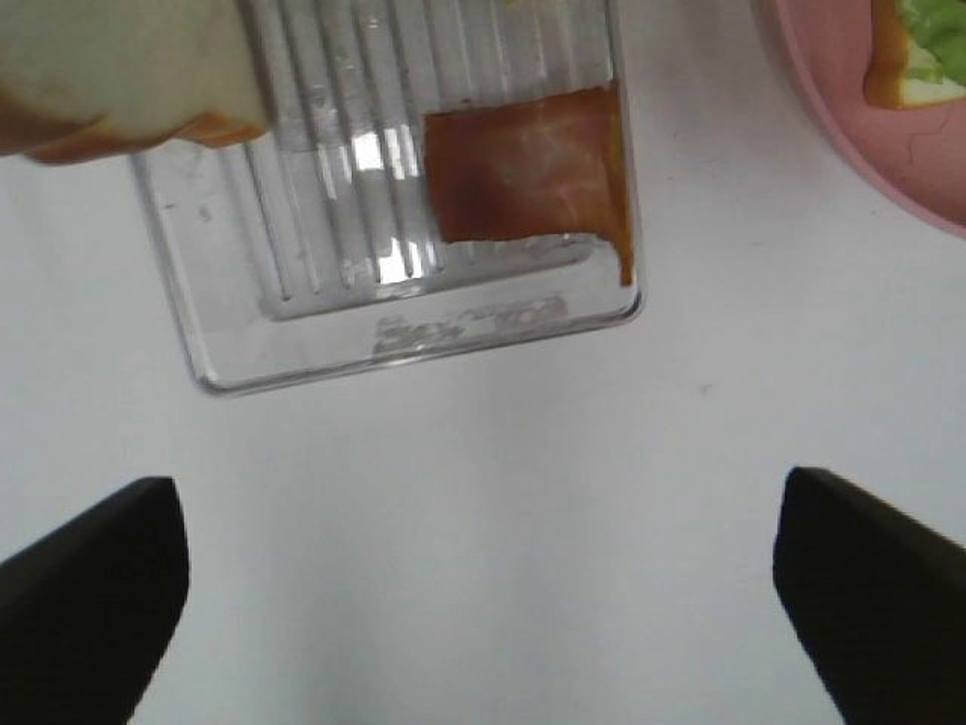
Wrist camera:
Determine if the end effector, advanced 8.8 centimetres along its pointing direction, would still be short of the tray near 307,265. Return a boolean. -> true
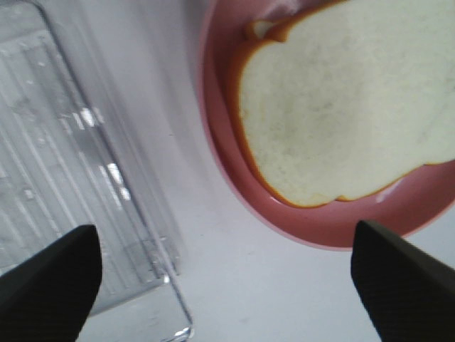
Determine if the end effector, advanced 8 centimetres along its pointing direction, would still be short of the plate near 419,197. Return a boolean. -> true
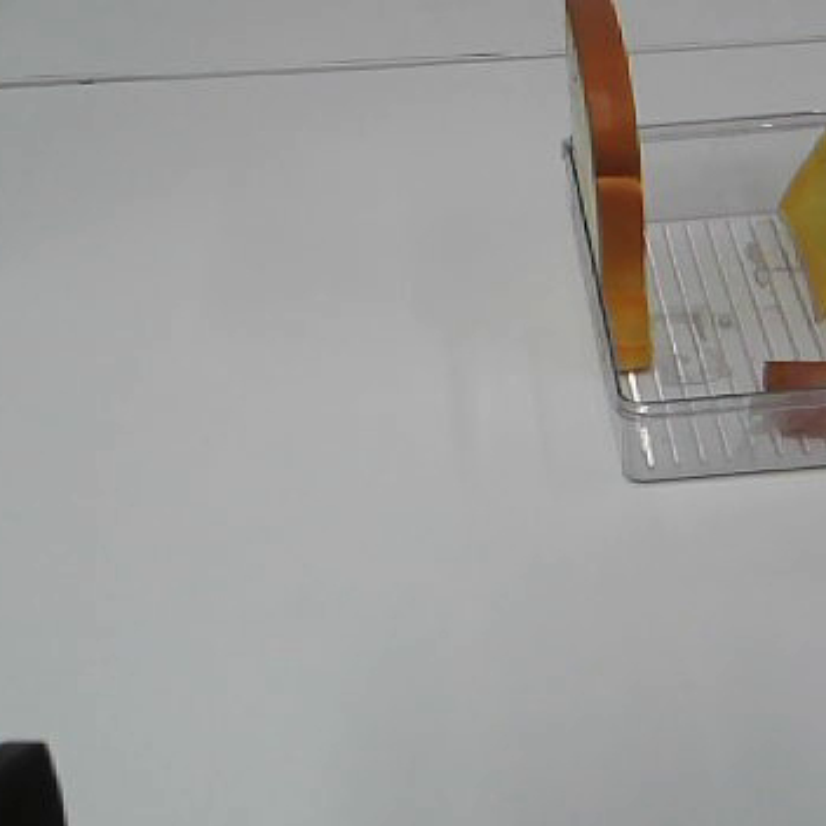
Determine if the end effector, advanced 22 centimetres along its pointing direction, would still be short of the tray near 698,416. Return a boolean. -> true
